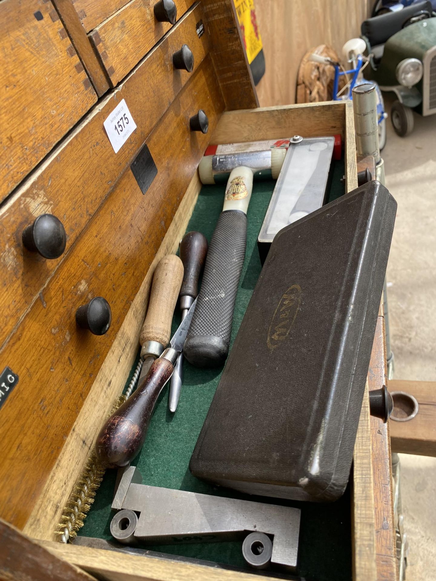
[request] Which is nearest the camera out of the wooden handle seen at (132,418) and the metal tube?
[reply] the wooden handle
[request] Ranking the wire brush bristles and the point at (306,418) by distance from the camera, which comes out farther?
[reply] the wire brush bristles
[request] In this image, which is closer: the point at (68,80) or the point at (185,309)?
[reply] the point at (68,80)
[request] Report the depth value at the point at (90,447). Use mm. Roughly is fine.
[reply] 343mm
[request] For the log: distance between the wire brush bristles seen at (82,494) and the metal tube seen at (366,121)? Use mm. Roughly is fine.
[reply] 402mm
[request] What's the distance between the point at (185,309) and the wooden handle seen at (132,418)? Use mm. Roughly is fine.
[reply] 99mm
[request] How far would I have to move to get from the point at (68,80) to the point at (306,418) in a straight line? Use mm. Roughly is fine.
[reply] 217mm
